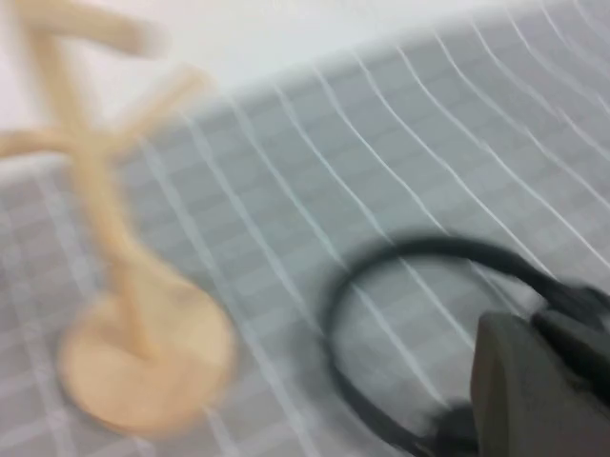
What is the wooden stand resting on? A grey striped surface
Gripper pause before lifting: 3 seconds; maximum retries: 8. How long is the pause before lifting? 3 seconds
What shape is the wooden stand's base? Round, like a disc
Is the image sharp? No, the image is blurry.
closer to camera: the stand at column 105, row 220 or the surface at column 607, row 124? That would be the stand at column 105, row 220.
